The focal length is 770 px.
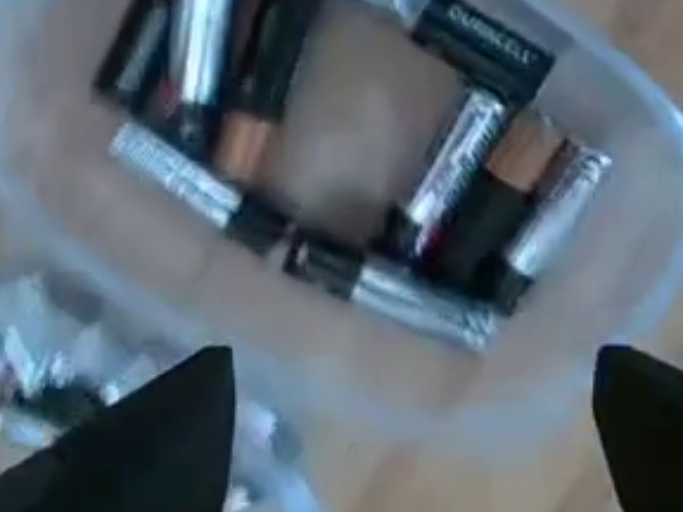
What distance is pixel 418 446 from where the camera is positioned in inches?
9.91

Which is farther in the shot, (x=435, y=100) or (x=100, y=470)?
(x=435, y=100)

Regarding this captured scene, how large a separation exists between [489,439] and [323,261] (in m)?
0.087

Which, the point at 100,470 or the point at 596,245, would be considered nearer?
the point at 100,470

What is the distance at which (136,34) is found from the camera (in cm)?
19.8

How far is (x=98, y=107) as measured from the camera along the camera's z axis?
0.225 m

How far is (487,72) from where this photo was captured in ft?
0.603

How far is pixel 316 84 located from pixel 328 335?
0.077 m

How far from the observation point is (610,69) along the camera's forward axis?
0.651 feet

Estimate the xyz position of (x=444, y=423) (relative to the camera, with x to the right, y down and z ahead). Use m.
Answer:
(0.033, 0.054, 0.249)

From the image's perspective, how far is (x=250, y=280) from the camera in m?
0.234

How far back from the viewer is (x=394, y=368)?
0.778 ft

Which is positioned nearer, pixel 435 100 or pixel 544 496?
pixel 435 100

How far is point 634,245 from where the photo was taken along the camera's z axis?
219 mm

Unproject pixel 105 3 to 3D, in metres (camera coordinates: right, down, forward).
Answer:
(-0.067, -0.072, 0.217)

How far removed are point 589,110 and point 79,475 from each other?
0.177 metres

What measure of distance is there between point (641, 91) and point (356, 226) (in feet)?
0.273
